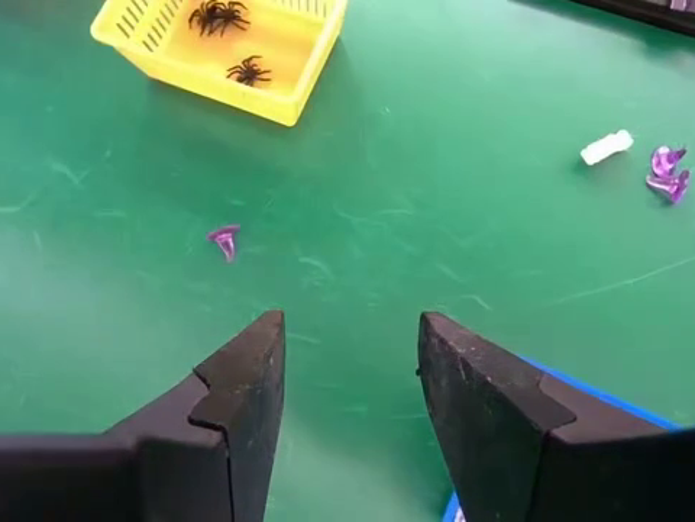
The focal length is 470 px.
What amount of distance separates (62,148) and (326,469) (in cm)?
29.7

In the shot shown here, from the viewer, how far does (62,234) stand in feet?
1.075

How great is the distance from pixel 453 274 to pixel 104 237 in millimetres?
243

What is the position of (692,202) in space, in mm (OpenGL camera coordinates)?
(225, 38, -319)

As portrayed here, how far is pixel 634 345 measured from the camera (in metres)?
0.300

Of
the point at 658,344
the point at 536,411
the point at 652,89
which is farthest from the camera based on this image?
the point at 652,89

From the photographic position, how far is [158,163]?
1.109 ft

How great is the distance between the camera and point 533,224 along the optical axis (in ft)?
1.048

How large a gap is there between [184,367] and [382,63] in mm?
257

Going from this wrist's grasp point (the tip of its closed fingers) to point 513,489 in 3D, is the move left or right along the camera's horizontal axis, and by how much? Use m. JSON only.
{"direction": "right", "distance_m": 0.019}

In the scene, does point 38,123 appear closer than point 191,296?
No

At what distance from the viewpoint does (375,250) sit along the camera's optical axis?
31.9cm

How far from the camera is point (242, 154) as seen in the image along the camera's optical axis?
13.28 inches

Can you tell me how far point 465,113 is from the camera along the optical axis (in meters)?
0.339

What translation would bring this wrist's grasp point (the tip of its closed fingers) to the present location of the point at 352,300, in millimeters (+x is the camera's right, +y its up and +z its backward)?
(-1, -8, -202)

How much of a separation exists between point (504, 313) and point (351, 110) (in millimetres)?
175

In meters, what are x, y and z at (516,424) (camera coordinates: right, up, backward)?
(0.023, -0.023, -0.067)

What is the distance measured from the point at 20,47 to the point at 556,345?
46.0 cm

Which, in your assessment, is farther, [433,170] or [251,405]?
[433,170]

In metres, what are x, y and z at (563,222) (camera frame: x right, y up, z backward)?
(0.142, 0.025, -0.319)

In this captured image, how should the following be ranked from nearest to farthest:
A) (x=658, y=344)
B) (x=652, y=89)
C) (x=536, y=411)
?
(x=536, y=411)
(x=658, y=344)
(x=652, y=89)

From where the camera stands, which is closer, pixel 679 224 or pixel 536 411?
pixel 536 411

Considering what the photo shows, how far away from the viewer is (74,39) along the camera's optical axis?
0.365 meters

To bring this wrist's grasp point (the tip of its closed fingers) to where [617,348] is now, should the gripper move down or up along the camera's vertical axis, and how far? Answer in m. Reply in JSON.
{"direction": "down", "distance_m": 0.036}

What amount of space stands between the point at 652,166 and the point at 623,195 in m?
0.029

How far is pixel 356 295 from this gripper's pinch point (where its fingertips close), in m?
0.202

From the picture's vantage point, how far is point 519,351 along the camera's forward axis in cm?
30.1
